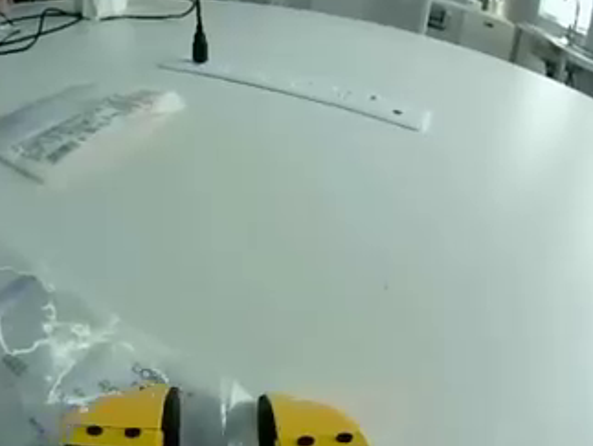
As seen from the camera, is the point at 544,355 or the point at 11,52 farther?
the point at 11,52

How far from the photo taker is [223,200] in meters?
0.210

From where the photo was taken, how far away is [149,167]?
228 mm

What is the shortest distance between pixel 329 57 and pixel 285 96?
0.172 meters

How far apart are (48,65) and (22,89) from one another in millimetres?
96

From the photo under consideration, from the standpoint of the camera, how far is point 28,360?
114 millimetres

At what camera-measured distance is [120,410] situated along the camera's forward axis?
82 mm

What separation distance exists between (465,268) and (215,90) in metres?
0.268

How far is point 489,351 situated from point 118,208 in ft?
0.647

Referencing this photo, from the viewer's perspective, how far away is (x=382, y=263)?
0.187m

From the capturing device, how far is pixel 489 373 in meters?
0.141

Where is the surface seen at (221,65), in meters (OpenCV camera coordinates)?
(-0.081, -0.179, 0.409)

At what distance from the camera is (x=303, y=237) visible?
194mm

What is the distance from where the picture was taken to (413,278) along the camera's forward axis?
0.181 metres

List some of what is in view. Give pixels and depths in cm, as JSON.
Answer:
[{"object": "tabletop", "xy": [452, 230], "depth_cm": 21.5}]

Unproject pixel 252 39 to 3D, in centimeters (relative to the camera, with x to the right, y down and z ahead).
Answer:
(-5.9, -27.4, 53.4)

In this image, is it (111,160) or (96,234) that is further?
(111,160)

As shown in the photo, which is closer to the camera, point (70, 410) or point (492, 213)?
point (70, 410)
